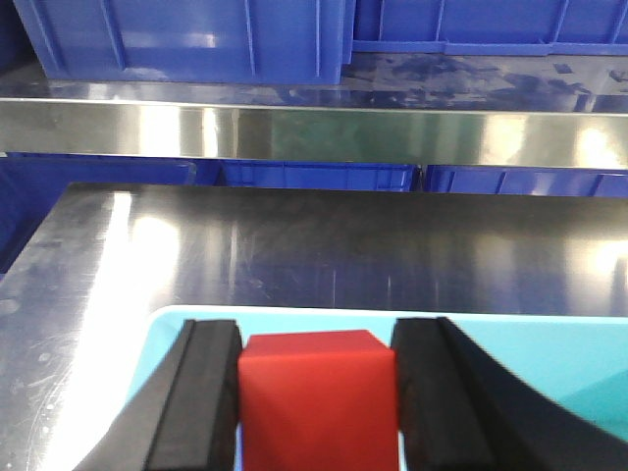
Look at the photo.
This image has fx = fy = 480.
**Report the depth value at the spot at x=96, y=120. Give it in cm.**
46.6

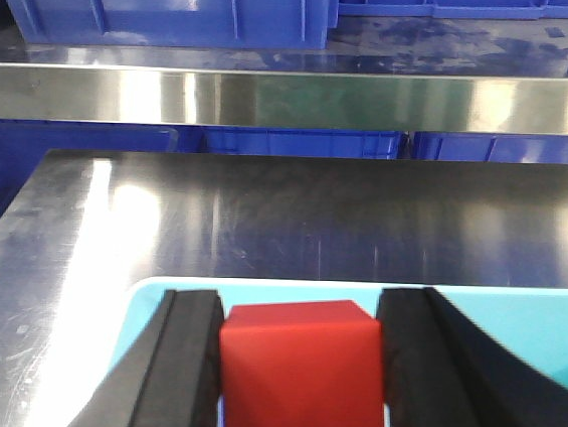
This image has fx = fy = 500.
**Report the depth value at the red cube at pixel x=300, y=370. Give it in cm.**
9.9

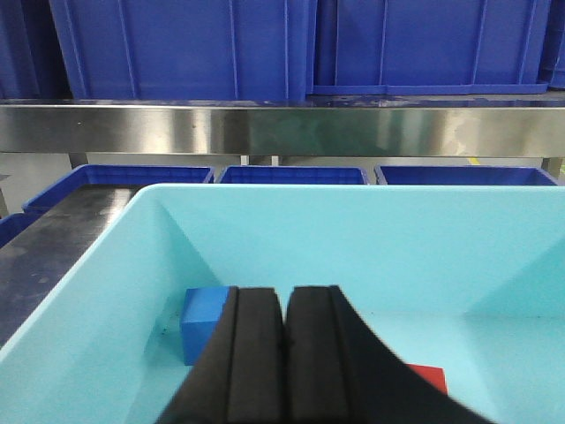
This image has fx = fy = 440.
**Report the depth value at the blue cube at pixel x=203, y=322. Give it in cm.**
26.8

